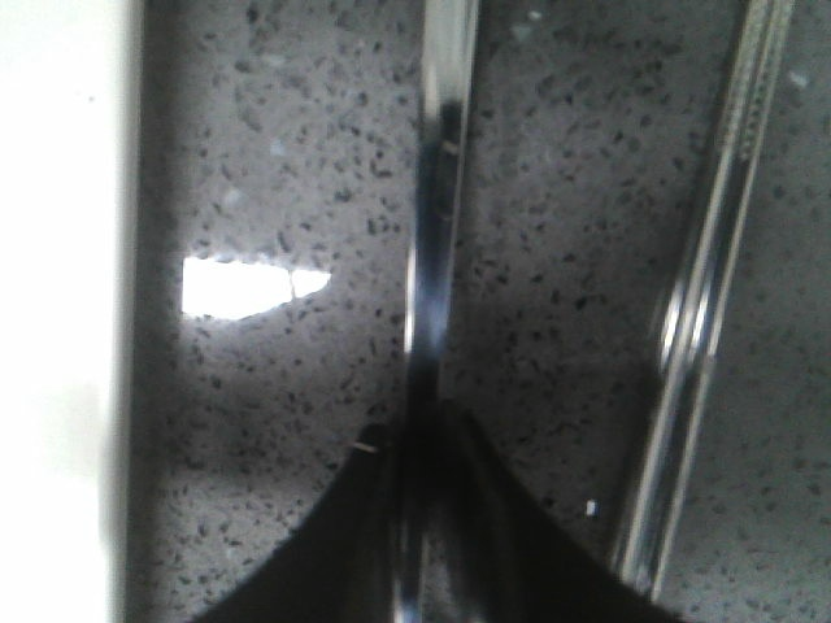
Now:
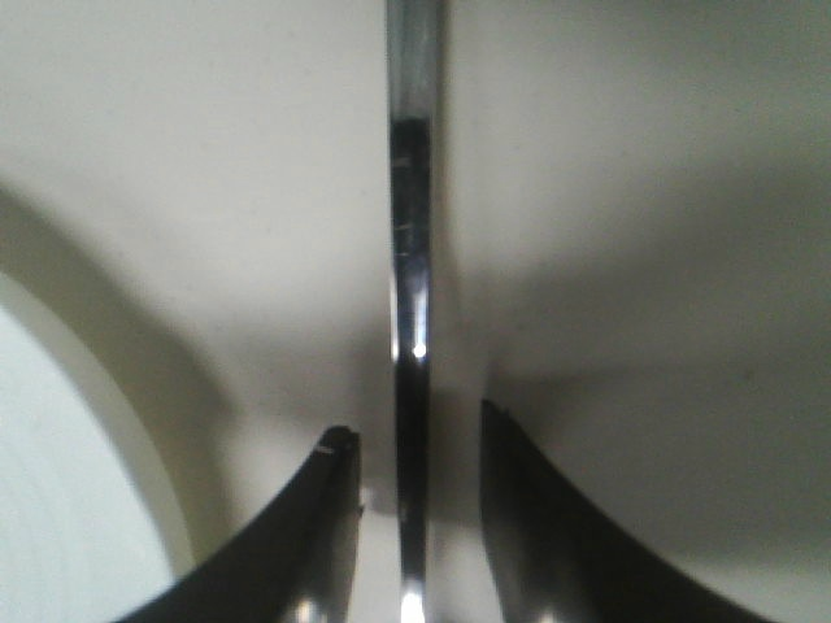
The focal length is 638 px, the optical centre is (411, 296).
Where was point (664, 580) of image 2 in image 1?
on the gripper
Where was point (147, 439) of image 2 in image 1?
out of view
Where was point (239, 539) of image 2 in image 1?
on the gripper
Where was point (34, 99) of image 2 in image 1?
out of view
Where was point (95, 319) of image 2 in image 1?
out of view
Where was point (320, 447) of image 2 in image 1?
on the gripper
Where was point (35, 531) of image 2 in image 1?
out of view
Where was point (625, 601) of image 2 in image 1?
on the gripper
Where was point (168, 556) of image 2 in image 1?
out of view
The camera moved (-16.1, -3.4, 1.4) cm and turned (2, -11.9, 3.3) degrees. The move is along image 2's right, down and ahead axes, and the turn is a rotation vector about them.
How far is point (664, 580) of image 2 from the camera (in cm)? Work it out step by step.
Same point in image 1: it moves with the camera, so can't triangulate
Estimated depth ~ 6.7 cm
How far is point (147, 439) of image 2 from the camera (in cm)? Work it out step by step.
Same point in image 1: out of view, so can't triangulate
Estimated depth ~ 13.4 cm
